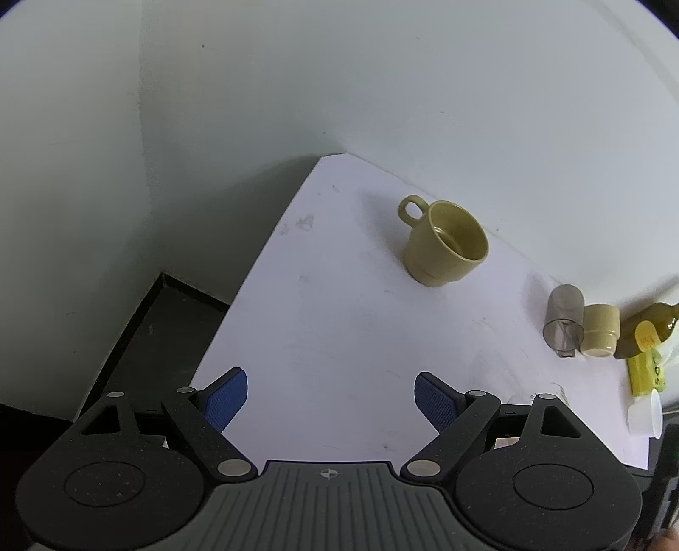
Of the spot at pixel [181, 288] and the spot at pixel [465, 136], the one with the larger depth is the spot at pixel [181, 288].
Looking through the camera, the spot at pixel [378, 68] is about 37 cm away.
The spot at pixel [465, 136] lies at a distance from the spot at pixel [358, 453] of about 45 cm.
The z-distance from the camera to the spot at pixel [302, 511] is 5 cm.
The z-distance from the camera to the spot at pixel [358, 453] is 28 cm.
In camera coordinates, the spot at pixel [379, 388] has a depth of 32 cm.
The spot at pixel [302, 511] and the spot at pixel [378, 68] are 49 cm apart.
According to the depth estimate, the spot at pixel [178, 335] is 111 cm from the camera.
